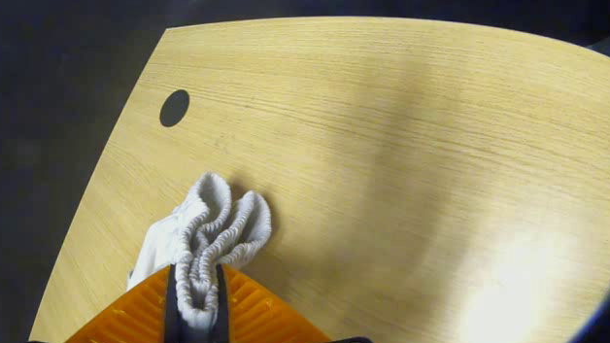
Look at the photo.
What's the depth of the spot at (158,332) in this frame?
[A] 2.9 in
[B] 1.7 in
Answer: A
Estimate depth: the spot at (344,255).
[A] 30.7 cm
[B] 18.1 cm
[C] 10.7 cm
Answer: B
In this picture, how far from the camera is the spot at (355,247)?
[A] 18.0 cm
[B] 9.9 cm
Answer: A
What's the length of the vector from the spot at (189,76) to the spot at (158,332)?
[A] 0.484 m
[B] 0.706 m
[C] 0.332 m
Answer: C
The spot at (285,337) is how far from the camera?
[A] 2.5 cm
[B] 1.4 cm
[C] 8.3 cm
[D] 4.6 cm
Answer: C
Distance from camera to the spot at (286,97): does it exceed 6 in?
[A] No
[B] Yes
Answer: B
